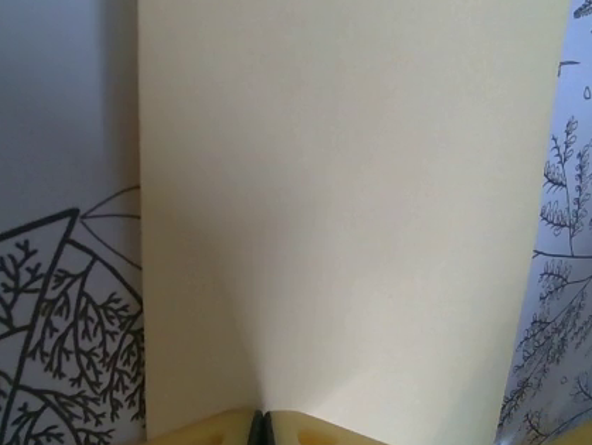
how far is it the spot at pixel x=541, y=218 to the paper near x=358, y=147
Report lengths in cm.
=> 7.3 centimetres.
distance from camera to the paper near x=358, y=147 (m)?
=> 0.089 metres.
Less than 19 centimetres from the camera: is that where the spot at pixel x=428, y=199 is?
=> Yes.
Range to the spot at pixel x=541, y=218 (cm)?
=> 14.0 centimetres.
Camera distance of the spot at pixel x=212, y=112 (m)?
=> 0.070 metres.
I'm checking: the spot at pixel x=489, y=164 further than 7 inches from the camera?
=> No.
